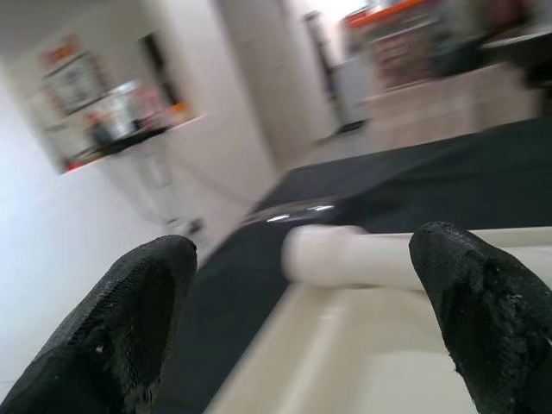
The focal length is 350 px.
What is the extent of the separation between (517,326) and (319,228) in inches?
10.27

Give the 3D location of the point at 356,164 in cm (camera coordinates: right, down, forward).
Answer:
(15.4, -7.4, 66.7)

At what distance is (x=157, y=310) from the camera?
0.07m

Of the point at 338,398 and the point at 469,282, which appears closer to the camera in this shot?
the point at 469,282

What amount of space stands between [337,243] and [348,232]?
0.062 feet

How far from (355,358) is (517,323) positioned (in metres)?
0.19

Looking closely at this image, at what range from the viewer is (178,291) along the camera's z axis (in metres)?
0.09

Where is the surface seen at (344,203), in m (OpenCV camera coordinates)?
(0.099, 0.002, 0.507)

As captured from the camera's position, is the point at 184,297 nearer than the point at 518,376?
No

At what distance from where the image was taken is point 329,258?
11.91 inches

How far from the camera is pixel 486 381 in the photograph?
0.07 meters

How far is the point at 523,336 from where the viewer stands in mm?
61

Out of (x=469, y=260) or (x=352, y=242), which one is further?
(x=352, y=242)

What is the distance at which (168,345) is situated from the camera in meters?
0.08

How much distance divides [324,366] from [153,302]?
0.19 metres

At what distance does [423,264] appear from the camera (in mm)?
95

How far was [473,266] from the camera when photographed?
74mm

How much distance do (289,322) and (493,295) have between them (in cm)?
20.8

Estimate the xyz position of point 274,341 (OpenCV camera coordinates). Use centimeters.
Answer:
(-0.1, 9.6, 24.2)

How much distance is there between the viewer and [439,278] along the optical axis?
3.42 inches

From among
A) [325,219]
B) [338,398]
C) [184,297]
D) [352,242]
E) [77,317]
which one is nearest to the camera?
[77,317]

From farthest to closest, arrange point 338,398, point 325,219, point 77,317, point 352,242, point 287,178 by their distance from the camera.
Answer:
1. point 287,178
2. point 325,219
3. point 352,242
4. point 338,398
5. point 77,317
